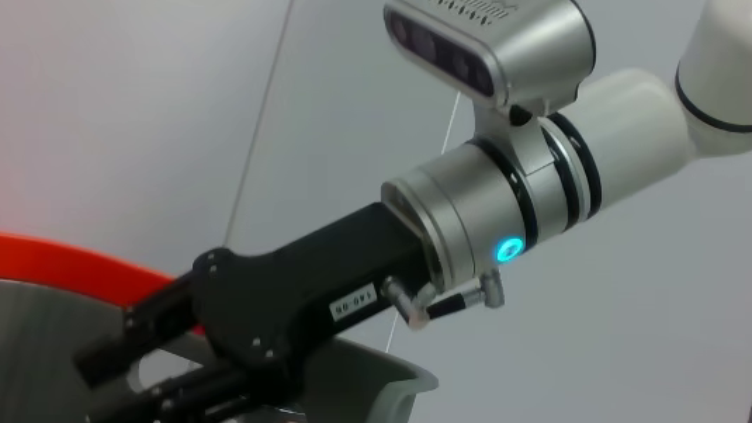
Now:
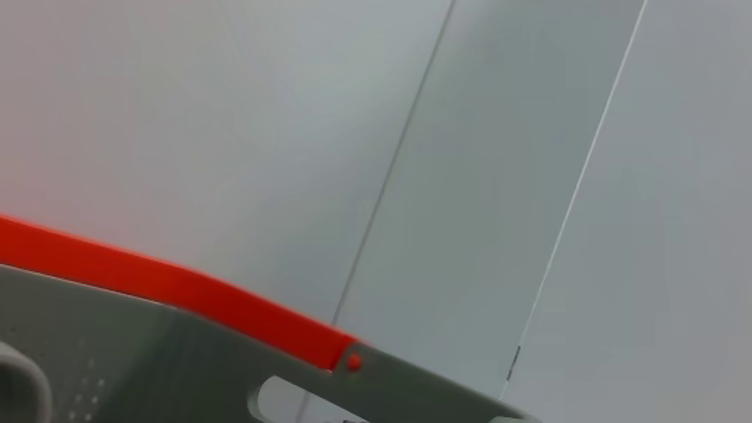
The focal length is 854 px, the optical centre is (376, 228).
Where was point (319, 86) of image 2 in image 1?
[175, 25]
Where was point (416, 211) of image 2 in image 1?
[293, 149]
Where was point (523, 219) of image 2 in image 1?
[404, 146]
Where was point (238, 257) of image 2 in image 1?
[103, 219]
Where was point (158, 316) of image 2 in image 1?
[16, 296]
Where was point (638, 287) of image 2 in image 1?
hidden
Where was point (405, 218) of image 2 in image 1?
[282, 158]
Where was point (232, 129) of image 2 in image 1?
[80, 81]
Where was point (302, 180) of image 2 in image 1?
[167, 129]
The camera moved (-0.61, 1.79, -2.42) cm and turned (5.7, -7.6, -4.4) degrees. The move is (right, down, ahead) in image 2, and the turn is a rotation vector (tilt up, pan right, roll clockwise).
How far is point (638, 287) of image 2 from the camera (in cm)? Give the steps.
In image 1: hidden, so can't triangulate
Estimated depth ≈ 91.9 cm
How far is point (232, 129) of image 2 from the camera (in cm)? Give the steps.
In image 1: (80, 81)
Lens distortion: small
With the camera's turn undone = (80, 81) rotated by (-5.7, 7.6, 4.4) degrees = (213, 154)
Shift in y = 154 − 129 = 25 px
Pixels from centre = 154 − 228 = -74 px
Depth = (focal length × move down − pixels from centre × move ahead) ÷ shift = (854 × 1.79 − (-74) × (-2.42)) ÷ 25 = (1528.66 − 179.08) ÷ 25 = 1349.58 ÷ 25 = 54.0 cm
